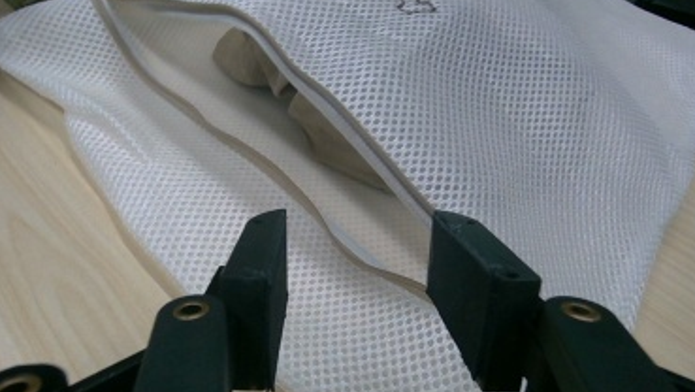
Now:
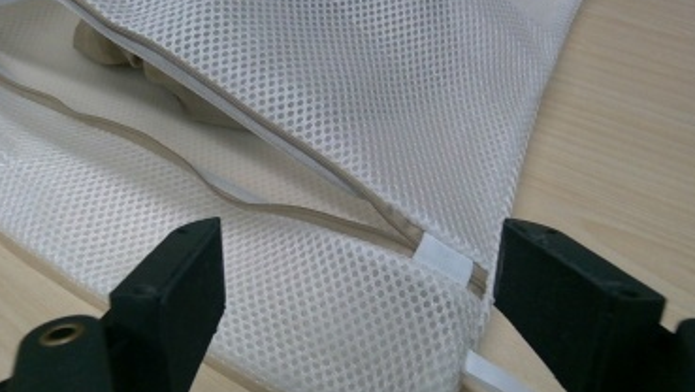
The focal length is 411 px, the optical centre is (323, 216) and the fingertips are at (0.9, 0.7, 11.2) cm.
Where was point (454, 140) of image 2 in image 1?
[582, 253]
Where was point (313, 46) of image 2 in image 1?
[472, 130]
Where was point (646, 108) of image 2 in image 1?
out of view
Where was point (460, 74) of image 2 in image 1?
[596, 186]
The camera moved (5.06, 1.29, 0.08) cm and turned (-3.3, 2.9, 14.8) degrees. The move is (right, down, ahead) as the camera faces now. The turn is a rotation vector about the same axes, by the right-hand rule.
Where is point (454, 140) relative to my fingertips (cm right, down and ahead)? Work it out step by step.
In image 1: (582, 253)
Lens distortion: small
With the camera's turn undone = (582, 253) rotated by (3.3, -2.9, -14.8) degrees = (552, 166)
Disparity in x = 552 - 454 = 98 px
Pixels from centre = 552 - 323 = 229 px
Depth = (focal length * move right - pixels from centre * move ahead) / disparity = (411 * 5.06 - 229 * 0.08) / 98 = (2079.66 - 18.32) / 98 = 2061.34 / 98 = 21.0 cm
Right of the camera = (x - centre x) * depth / focal length = (454 - 323) * 21.0 / 411 = 6.7 cm
Down from the camera = (y - centre y) * depth / focal length = (140 - 216) * 21.0 / 411 = -3.9 cm
Offset = (right, down, depth) - fingertips = (6.7, -3.9, 21.0) - (0.9, 0.7, 11.2) = (5.8, -4.6, 9.8) cm
Between the fingers? no
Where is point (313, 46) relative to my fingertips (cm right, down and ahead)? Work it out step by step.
In image 1: (472, 130)
Lens distortion: small
With the camera's turn undone = (472, 130) rotated by (3.3, -2.9, -14.8) degrees = (422, 74)
Disparity in x = 422 - 313 = 109 px
Pixels from centre = 422 - 323 = 99 px
Depth = (focal length * move right - pixels from centre * move ahead) / disparity = (411 * 5.06 - 99 * 0.08) / 109 = (2079.66 - 7.92) / 109 = 2071.74 / 109 = 19.0 cm
Right of the camera = (x - centre x) * depth / focal length = (313 - 323) * 19.0 / 411 = -0.5 cm
Down from the camera = (y - centre y) * depth / focal length = (46 - 216) * 19.0 / 411 = -7.9 cm
Offset = (right, down, depth) - fingertips = (-0.5, -7.9, 19.0) - (0.9, 0.7, 11.2) = (-1.4, -8.6, 7.8) cm
Between the fingers? no
